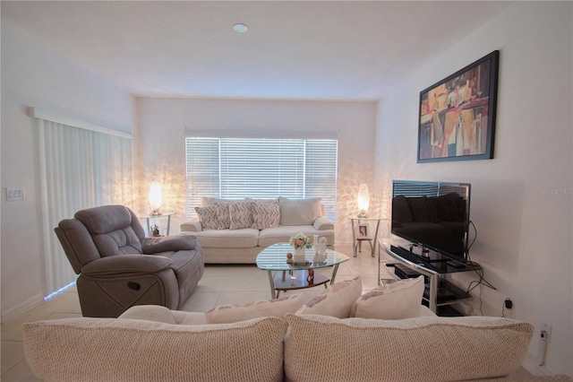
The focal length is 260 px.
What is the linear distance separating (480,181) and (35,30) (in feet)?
13.7

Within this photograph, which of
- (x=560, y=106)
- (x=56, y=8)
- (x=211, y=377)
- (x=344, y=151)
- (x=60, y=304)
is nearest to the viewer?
(x=211, y=377)

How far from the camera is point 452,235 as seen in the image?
2107mm

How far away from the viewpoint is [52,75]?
272cm

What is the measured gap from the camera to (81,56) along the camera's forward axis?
287cm

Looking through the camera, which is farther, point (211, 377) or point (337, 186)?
point (337, 186)

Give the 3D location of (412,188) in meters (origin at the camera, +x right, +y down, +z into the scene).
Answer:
(1.31, -0.02, 2.69)

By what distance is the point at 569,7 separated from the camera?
1545mm

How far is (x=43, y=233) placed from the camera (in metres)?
2.61

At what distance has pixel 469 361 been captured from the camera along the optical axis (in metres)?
0.76

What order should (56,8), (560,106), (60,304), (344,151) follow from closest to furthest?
(560,106), (56,8), (60,304), (344,151)

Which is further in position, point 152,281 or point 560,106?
point 152,281

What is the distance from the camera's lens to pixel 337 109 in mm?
4578

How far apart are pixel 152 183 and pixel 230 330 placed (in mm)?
3985

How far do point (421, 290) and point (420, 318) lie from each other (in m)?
0.36

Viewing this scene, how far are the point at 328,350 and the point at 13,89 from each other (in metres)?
3.31

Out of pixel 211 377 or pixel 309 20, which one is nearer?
pixel 211 377

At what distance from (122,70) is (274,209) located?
108 inches

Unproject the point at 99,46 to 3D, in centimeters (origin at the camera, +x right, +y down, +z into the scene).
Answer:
(-190, -147, 263)

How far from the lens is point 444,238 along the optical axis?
2.19 meters

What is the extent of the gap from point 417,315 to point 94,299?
2.39m

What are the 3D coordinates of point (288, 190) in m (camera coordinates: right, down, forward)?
(0.04, -0.01, 4.71)

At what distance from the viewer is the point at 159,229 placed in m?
4.56
